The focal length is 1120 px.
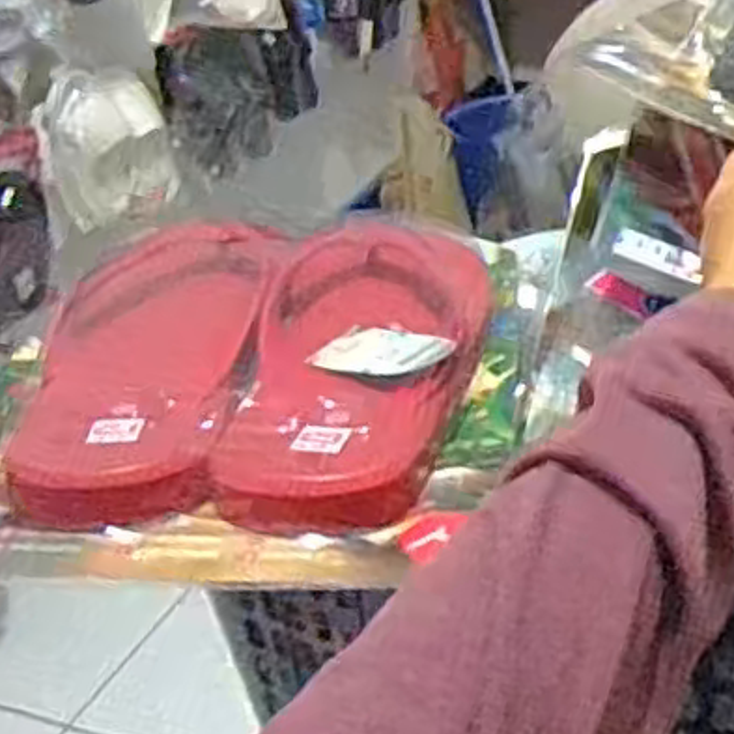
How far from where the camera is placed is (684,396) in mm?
330

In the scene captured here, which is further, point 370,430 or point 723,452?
point 370,430

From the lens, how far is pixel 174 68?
6.817 feet

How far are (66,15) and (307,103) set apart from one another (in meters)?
0.89

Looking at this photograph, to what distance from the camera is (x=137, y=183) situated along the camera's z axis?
198.4 cm

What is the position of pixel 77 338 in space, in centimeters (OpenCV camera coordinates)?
(-13.5, -1.4, 53.8)

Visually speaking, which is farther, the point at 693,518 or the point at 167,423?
the point at 167,423

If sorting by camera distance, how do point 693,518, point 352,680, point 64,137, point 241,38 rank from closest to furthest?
point 352,680, point 693,518, point 64,137, point 241,38

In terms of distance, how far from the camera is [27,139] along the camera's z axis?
175.5 cm

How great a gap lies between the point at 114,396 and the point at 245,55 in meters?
1.87

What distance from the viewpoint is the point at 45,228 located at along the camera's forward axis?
1822 millimetres

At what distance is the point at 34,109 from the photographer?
1.81 meters

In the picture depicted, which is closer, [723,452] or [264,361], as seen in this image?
[723,452]

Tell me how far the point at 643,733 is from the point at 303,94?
2.39 m

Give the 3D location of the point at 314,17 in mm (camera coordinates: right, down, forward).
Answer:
(-125, -833, 2622)

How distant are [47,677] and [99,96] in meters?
0.97

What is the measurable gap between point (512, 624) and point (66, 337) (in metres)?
0.32

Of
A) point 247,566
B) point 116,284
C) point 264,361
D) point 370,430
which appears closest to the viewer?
point 247,566

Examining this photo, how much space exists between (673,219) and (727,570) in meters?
0.19

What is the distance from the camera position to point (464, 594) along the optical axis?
0.964 ft

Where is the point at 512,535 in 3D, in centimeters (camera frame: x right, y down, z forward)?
(3.9, 4.5, 30.4)

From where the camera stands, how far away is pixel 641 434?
1.061ft

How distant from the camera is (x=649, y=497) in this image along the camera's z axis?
1.041 feet
